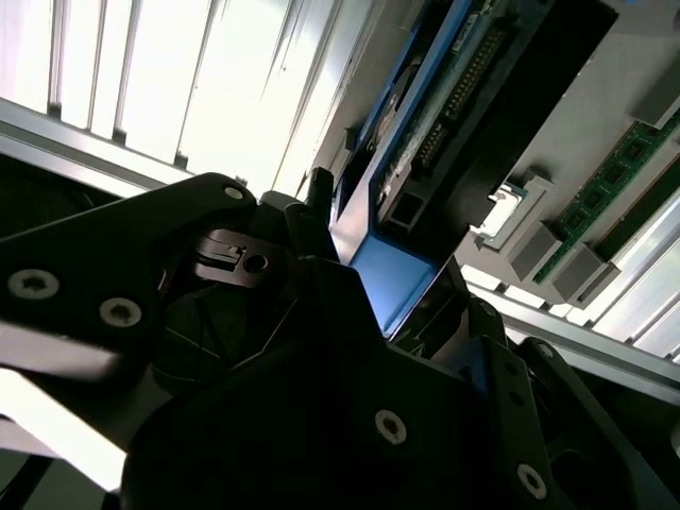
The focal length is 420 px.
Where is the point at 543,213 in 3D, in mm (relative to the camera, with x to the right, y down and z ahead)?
(130, -25, 266)

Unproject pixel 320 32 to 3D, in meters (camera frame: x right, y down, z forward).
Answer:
(-0.010, -0.120, 0.227)

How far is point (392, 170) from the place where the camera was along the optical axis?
122 mm

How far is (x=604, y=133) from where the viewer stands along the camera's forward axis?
0.240 m

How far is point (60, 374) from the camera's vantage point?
6.0cm

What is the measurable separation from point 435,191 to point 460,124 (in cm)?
1.7

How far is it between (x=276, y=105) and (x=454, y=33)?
14.8 cm

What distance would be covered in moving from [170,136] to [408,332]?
0.673ft

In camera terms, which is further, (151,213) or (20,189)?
(20,189)

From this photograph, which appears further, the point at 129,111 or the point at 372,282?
the point at 129,111

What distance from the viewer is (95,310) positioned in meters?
0.062

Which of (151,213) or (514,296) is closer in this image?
(151,213)

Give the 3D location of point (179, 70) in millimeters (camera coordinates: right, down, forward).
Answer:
(-91, -104, 239)

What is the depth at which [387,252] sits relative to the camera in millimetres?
112

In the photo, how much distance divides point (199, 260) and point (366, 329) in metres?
0.047

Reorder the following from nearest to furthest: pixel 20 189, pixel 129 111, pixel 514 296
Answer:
pixel 129 111, pixel 514 296, pixel 20 189

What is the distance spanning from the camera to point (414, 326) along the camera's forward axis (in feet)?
0.422

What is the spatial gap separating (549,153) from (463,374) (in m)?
0.198

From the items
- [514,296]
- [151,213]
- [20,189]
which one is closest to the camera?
[151,213]

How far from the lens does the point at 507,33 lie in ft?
0.297

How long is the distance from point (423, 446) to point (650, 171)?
26.3 centimetres

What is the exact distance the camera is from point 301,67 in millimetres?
236

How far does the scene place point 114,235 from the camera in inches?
2.99
